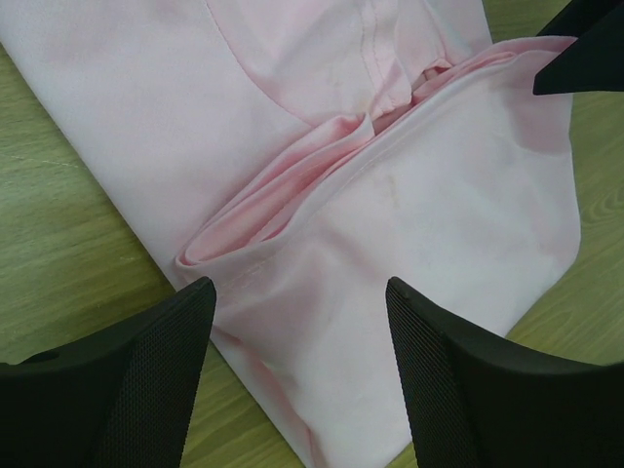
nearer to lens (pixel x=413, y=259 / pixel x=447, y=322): pixel x=447, y=322
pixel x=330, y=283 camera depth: 7.7in
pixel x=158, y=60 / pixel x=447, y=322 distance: 6.2in
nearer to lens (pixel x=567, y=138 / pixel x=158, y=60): pixel x=158, y=60
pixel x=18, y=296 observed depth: 5.9in
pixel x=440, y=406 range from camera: 3.5in
